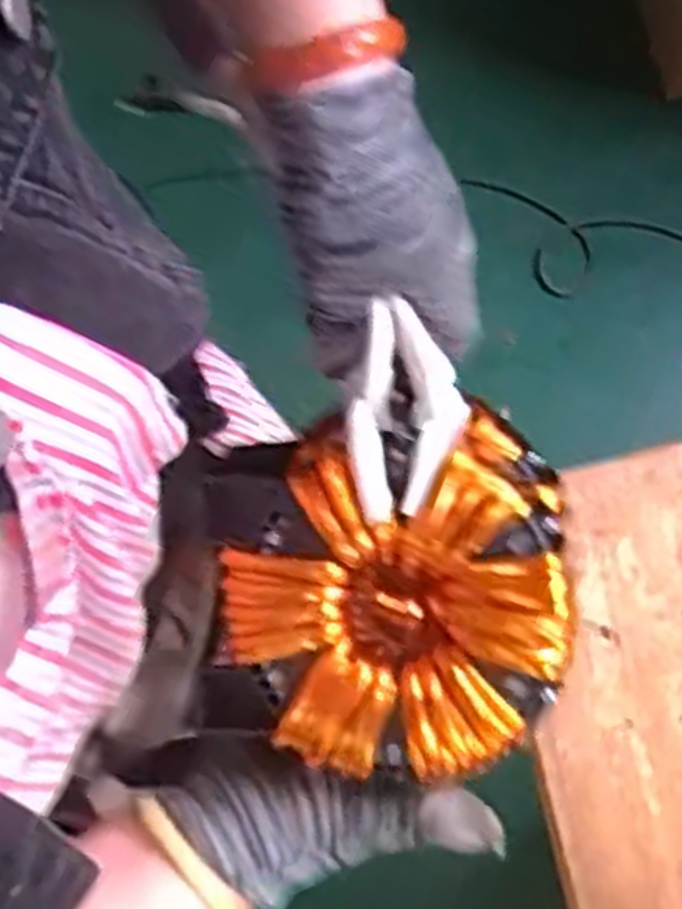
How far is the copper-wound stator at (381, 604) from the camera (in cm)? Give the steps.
Endpoints: (471, 397), (471, 775)
Physical span: about 15.0 cm
Span in pixels = 775 - 397 = 378 px
Focal length: about 1060 px
Depth = focal length * physical span / span in pixels = 1060 * 15.0 / 378 = 42.1 cm
